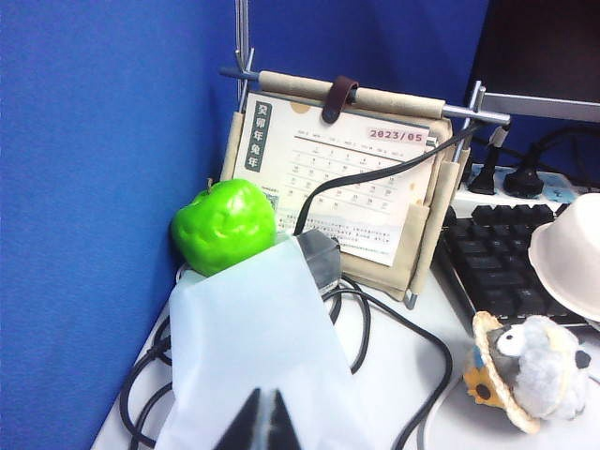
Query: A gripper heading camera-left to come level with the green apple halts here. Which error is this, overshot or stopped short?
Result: Stopped short.
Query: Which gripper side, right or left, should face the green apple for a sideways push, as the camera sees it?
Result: Left.
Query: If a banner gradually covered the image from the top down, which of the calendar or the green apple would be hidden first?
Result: The calendar.
